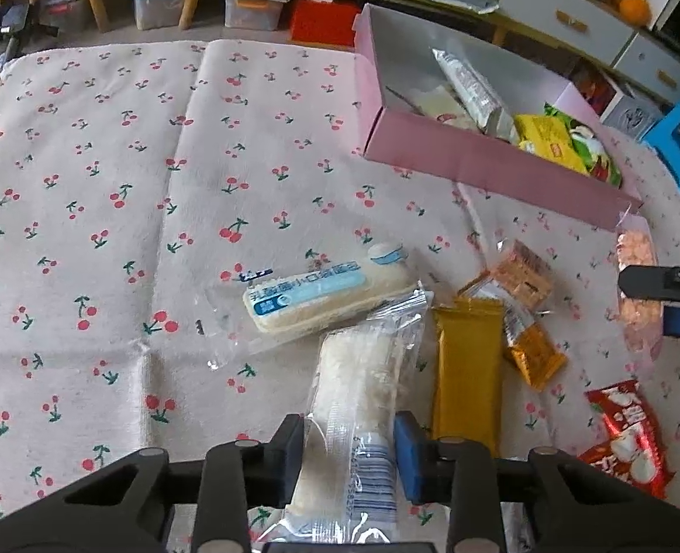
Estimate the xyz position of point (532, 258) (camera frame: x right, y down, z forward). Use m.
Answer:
(0.119, -0.013, 0.251)

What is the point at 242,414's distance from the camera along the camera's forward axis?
0.599 ft

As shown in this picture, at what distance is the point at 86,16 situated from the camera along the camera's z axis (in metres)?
0.86

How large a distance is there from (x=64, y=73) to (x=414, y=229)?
31.9cm

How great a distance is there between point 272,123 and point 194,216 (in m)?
0.10

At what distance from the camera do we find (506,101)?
0.42m

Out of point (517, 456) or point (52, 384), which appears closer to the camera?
point (52, 384)

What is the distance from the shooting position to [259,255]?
0.758 feet

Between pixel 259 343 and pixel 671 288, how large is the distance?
20.9 centimetres

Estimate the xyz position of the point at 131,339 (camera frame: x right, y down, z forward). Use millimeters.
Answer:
(-99, 28, 188)

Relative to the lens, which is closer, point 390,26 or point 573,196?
point 573,196

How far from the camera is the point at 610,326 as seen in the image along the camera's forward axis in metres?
0.28

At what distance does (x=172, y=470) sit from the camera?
0.281 ft

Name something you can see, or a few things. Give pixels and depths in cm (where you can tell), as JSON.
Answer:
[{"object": "clear-wrapped white cake bar", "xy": [361, 393]}, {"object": "counter", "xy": [59, 217], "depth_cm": 21.6}]

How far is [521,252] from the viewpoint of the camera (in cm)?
25.1

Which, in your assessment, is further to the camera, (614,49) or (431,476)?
(614,49)

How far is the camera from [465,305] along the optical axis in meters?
0.23

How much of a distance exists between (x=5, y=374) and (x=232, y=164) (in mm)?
181
